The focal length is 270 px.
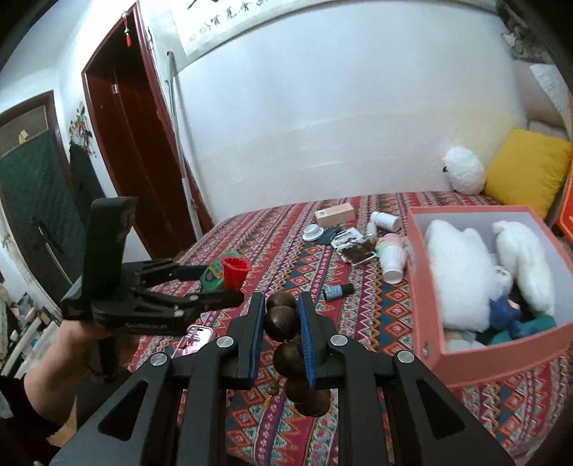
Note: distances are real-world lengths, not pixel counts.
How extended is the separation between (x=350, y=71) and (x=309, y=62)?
170mm

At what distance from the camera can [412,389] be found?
4.8 centimetres

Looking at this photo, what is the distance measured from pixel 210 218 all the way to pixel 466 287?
4.224 ft

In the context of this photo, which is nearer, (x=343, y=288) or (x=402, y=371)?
(x=402, y=371)

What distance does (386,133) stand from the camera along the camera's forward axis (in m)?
0.74

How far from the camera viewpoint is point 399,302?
0.40m

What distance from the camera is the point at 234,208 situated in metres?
1.23

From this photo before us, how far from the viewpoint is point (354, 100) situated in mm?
719

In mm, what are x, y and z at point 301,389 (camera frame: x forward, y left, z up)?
(88, -6, -60)

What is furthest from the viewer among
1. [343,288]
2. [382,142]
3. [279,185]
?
[279,185]

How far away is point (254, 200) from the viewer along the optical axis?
115.2 centimetres

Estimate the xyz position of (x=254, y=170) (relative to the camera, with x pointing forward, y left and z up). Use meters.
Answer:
(1.059, 0.153, 0.375)

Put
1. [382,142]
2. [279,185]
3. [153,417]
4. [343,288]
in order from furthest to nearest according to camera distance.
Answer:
[279,185] → [382,142] → [343,288] → [153,417]

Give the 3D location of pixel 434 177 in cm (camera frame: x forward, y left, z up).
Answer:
(74.2, -56.8, 27.7)

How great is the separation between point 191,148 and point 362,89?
914mm

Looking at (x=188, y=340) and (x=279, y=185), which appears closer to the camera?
(x=188, y=340)

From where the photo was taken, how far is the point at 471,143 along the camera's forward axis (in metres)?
0.58

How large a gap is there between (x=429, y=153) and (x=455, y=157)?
0.350 ft

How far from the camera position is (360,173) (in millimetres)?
872

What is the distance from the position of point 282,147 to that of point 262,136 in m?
0.11

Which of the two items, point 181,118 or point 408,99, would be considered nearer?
point 408,99

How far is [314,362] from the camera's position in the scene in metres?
0.07

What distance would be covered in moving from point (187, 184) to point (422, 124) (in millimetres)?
1134
